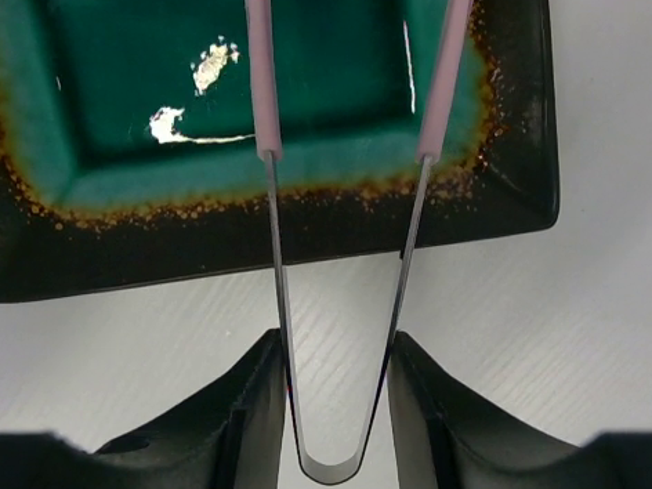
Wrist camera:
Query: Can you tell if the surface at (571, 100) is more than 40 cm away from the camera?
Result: No.
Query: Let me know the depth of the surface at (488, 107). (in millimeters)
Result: Approx. 178 mm.
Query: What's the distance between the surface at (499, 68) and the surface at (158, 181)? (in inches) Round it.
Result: Approx. 5 in.
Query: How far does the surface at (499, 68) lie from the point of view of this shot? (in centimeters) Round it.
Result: Approx. 17 cm.
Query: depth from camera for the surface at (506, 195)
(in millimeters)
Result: Approx. 180 mm.
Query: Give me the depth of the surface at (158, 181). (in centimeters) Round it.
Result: Approx. 19 cm.
